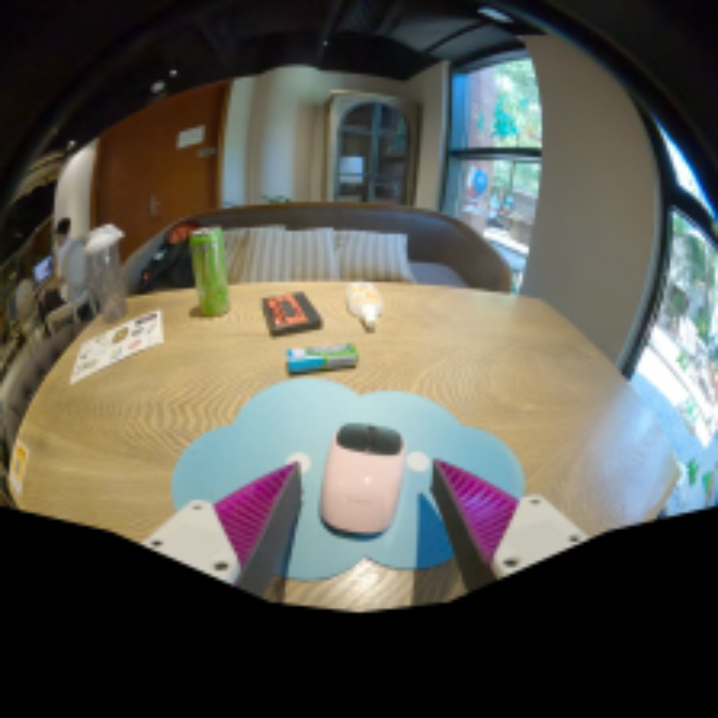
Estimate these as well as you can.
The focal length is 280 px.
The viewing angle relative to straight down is 55 degrees.
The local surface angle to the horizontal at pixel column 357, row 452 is 7 degrees.
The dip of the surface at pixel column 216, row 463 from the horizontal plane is 0 degrees.
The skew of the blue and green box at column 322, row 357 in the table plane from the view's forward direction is 71 degrees.
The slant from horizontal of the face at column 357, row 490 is 22 degrees.
